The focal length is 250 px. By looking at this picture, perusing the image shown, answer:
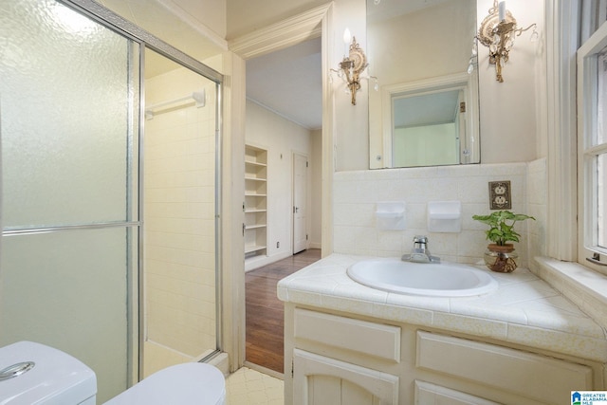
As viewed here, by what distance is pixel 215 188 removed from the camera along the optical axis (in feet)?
5.91

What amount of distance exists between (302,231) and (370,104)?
4.26m

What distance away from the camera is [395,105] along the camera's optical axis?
4.30 feet

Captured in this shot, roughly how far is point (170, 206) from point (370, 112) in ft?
5.86

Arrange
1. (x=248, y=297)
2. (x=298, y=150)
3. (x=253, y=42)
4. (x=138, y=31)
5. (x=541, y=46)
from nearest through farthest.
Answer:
(x=541, y=46), (x=138, y=31), (x=253, y=42), (x=248, y=297), (x=298, y=150)

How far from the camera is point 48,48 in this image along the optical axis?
1087 mm

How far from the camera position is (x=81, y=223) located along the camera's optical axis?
1.15 metres

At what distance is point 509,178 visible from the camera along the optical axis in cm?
108

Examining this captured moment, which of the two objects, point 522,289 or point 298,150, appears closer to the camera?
point 522,289

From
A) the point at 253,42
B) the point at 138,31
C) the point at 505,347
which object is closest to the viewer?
the point at 505,347

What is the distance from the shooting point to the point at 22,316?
1.05 meters

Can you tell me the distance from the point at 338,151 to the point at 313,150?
441cm

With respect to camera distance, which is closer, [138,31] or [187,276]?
[138,31]

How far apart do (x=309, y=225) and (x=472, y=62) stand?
472 cm

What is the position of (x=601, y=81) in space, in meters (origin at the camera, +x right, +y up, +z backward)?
(0.92, 0.37, -0.77)

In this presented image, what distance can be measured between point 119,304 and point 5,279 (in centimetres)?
43

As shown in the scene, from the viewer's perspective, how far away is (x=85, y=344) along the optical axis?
120cm

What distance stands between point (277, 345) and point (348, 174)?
4.97 feet

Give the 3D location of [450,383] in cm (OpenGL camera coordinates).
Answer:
(40, -49, -68)

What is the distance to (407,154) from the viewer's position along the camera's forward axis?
1267 mm

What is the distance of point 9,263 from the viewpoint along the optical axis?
100 cm

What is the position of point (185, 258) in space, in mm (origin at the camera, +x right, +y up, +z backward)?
(-958, -454, -2031)

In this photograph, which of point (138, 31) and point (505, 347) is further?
point (138, 31)
